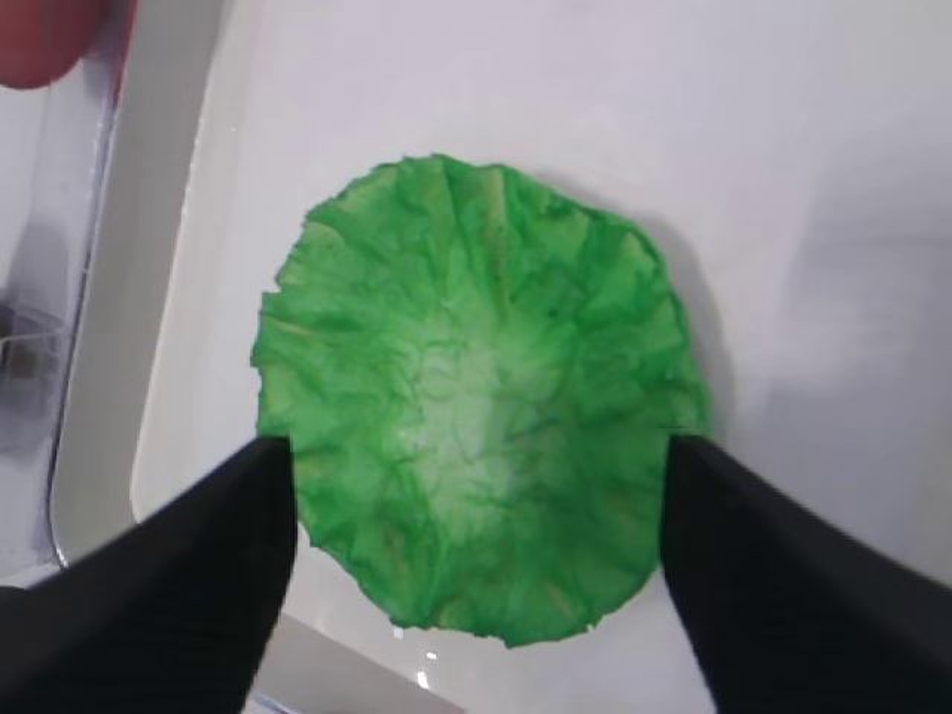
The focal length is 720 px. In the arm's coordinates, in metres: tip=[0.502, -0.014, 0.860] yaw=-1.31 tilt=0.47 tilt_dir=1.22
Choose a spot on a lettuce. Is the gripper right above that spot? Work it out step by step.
Lettuce: at (476, 454)
Going straight down, the gripper lands at: (564, 415)
Error right in the image ~ -0.023 m
Error up in the image ~ -0.012 m
Image right, in the arm's axes = (cos(yaw), sin(yaw)) = (cos(-1.31), sin(-1.31)) = (0.258, -0.966)
Image up, in the arm's axes = (-sin(yaw), cos(yaw)) = (0.966, 0.258)
Move = error right * image right + error up * image up = -0.023 * (0.258, -0.966) + (-0.012) * (0.966, 0.258) = (-0.018, 0.019) m
New position = tip + move = (0.502, -0.014) + (-0.018, 0.019) = (0.484, 0.005) m
Distance to move = sqrt((-0.018)**2 + 0.019**2) = 0.026 m
Lined up (within 0.02 m)? 0.026 >= 0.02, so no
